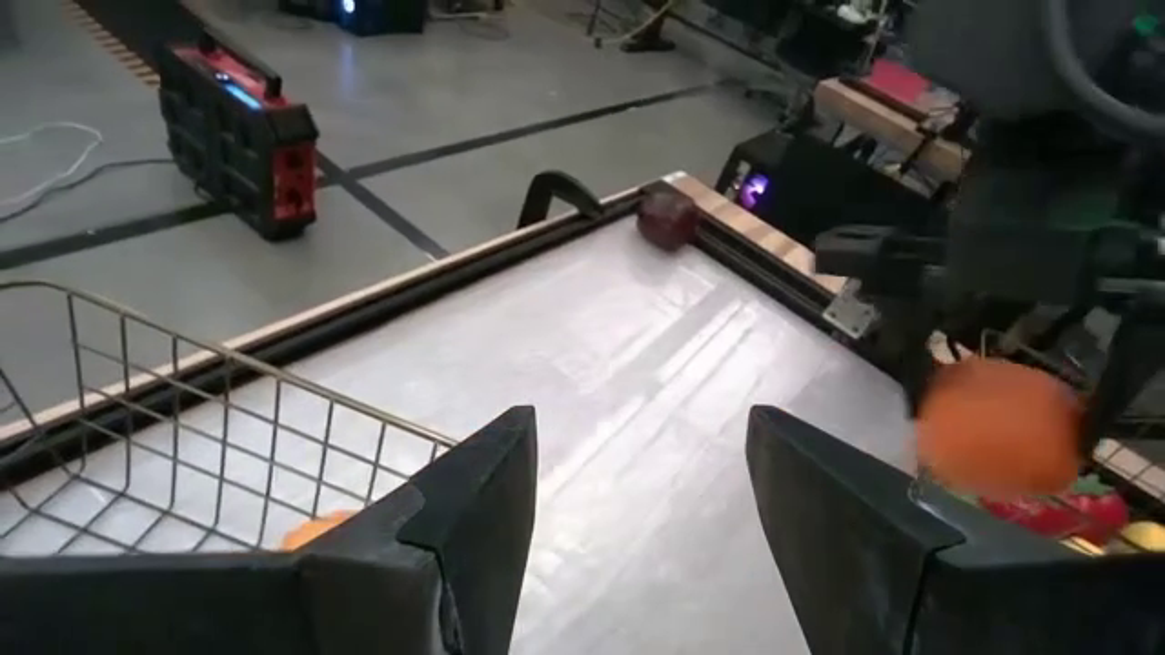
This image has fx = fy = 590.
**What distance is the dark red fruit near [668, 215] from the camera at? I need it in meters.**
I'd say 0.73 meters.

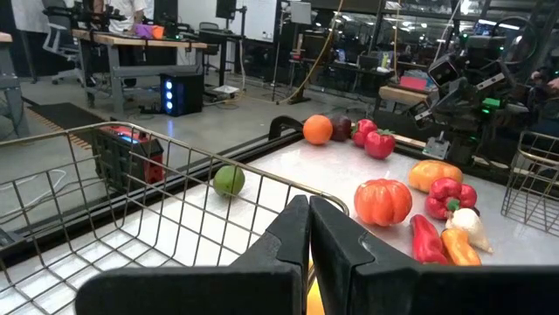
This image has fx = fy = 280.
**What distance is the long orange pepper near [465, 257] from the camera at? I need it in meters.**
I'd say 0.32 meters.

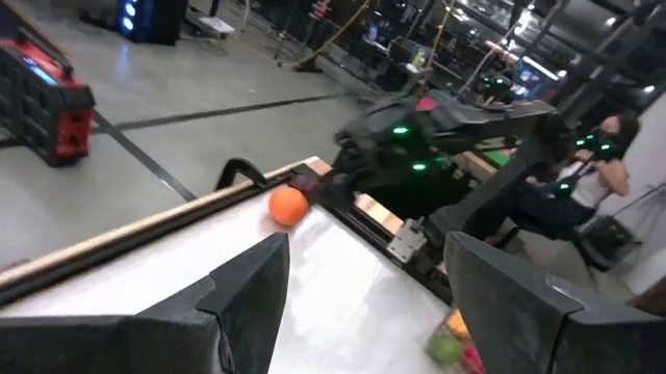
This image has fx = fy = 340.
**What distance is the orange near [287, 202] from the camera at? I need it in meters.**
I'd say 0.64 meters.

